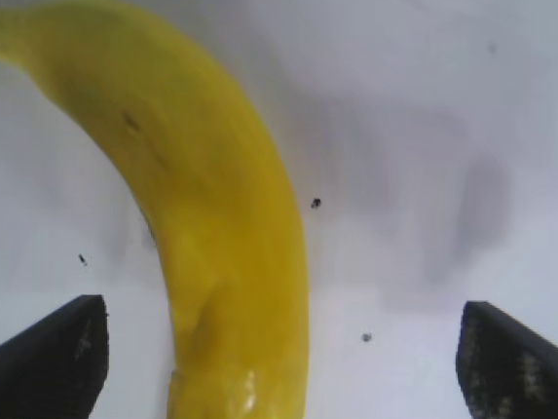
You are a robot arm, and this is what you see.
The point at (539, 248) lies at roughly 14.1 centimeters from the camera.
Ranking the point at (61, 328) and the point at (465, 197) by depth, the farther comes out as the point at (465, 197).
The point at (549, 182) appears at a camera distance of 13.9 centimeters.
